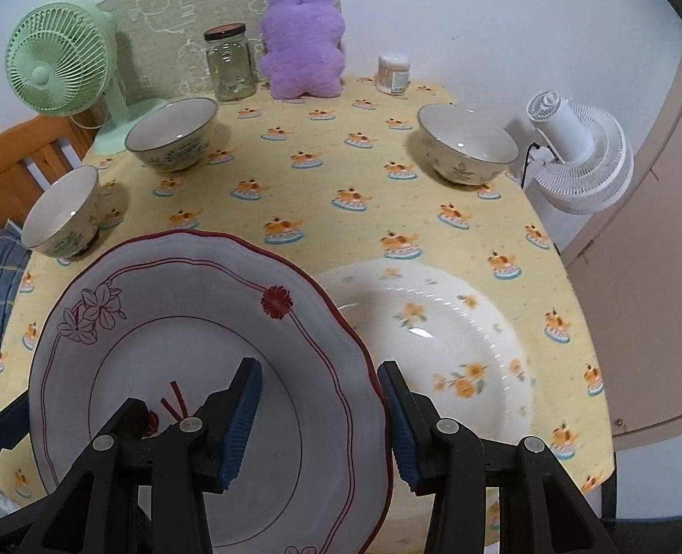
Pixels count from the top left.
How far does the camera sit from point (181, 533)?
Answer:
I'd estimate 3.6 centimetres.
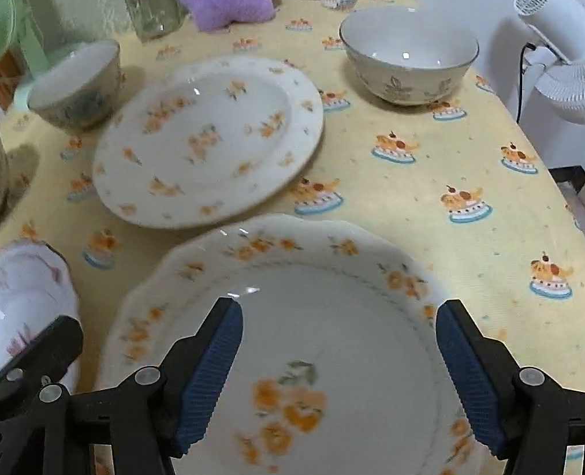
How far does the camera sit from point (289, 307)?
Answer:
I'd estimate 21.3 centimetres.
